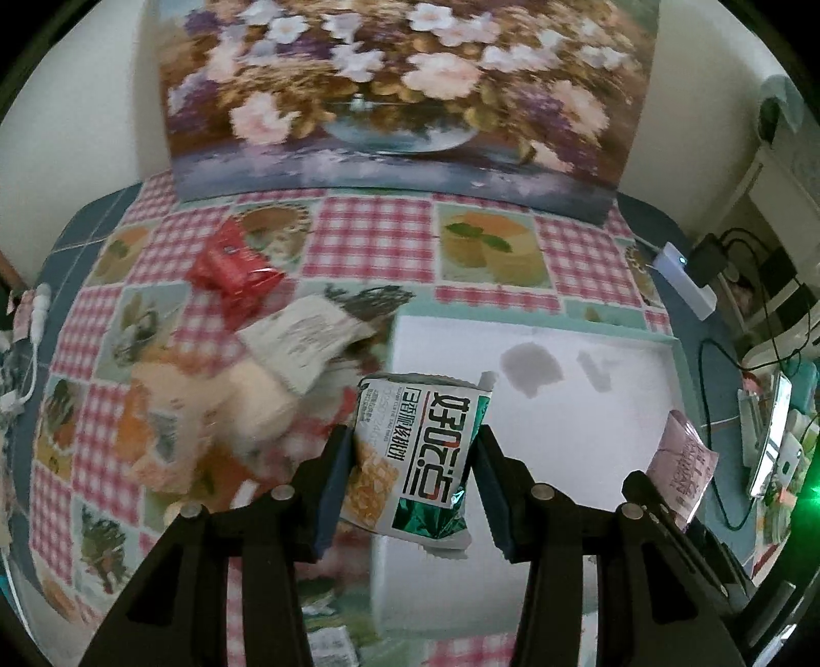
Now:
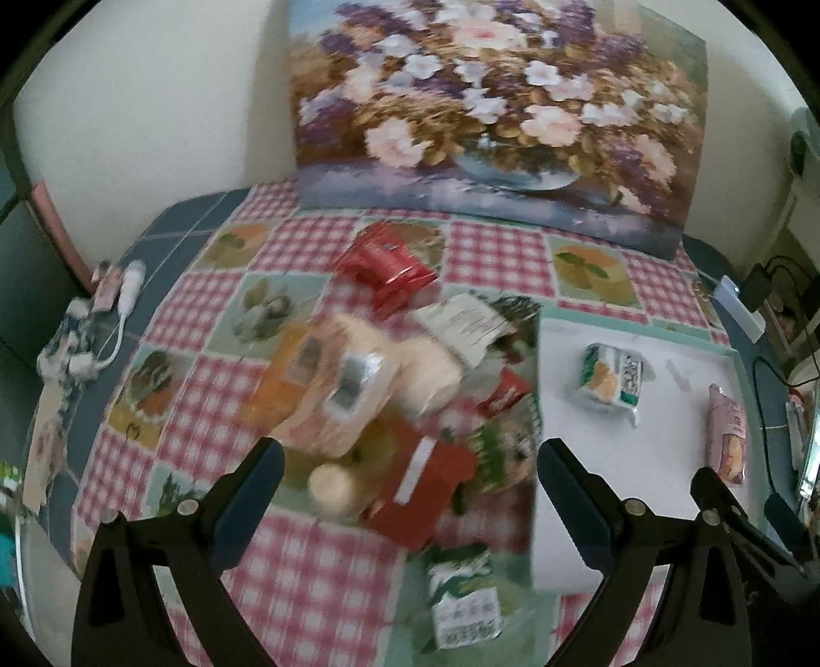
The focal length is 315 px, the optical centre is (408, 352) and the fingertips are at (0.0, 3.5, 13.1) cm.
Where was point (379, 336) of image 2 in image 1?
[184, 381]
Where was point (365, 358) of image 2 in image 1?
[167, 411]
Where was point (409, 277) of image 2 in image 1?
[251, 282]
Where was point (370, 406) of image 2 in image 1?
[188, 452]
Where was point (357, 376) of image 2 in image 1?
[165, 429]
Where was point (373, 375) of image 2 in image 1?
[179, 426]
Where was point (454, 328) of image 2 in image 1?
[282, 347]
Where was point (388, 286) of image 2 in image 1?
[230, 295]
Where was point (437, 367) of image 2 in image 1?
[262, 397]
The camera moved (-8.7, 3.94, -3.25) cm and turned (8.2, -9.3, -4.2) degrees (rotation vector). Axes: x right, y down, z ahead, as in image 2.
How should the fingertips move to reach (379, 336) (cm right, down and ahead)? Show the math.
Same point in image 1: (184, 381)
Lens distortion: too large to triangulate
Depth by eye ≈ 19.4 cm
Right of the camera = (x − centre x) × depth ÷ focal length = (379 − 408) × 19.4 ÷ 315 = -1.8 cm
Down from the camera = (y − centre y) × depth ÷ focal length = (336 − 352) × 19.4 ÷ 315 = -1.0 cm
From the fingertips = (right, down, depth) − fingertips = (-1.8, -1.0, 19.4) − (0.0, 3.5, 13.1) = (-1.8, -4.5, 6.3) cm
Between the fingers? no
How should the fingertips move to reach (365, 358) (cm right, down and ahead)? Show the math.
Same point in image 1: (167, 411)
Lens distortion: too large to triangulate
Depth by eye ≈ 17.9 cm
Right of the camera = (x − centre x) × depth ÷ focal length = (365 − 408) × 17.9 ÷ 315 = -2.4 cm
Down from the camera = (y − centre y) × depth ÷ focal length = (358 − 352) × 17.9 ÷ 315 = 0.3 cm
From the fingertips = (right, down, depth) − fingertips = (-2.4, 0.3, 17.9) − (0.0, 3.5, 13.1) = (-2.4, -3.2, 4.8) cm
Between the fingers? no
